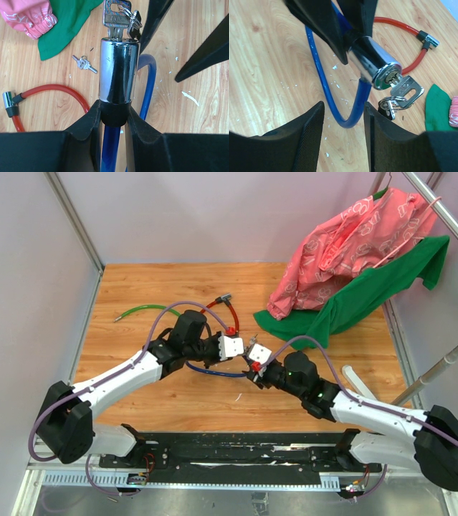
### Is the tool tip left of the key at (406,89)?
Yep.

